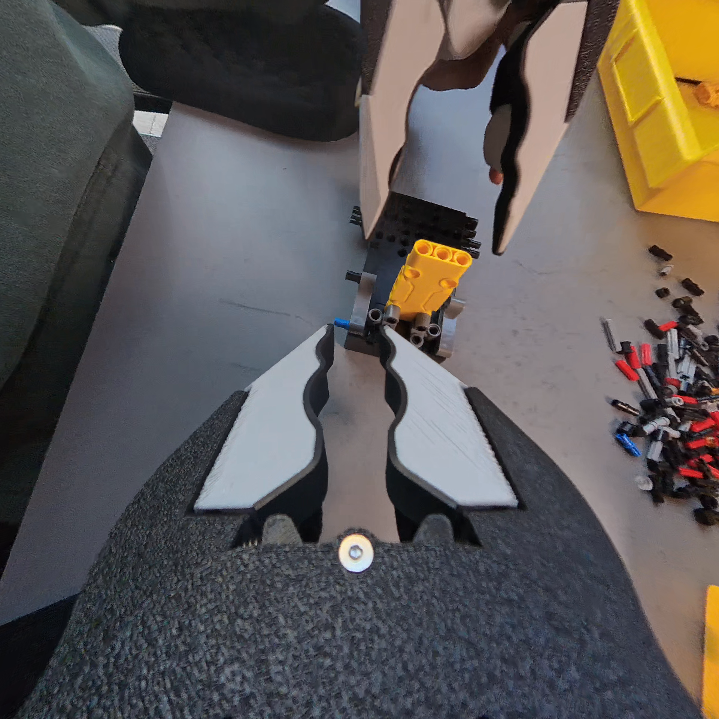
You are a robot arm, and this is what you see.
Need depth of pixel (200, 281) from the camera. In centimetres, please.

18.5 cm

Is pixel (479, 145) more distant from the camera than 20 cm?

Yes

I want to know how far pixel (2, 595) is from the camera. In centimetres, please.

13.2 cm

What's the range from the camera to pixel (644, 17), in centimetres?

24.3 cm

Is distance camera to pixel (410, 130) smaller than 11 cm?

No

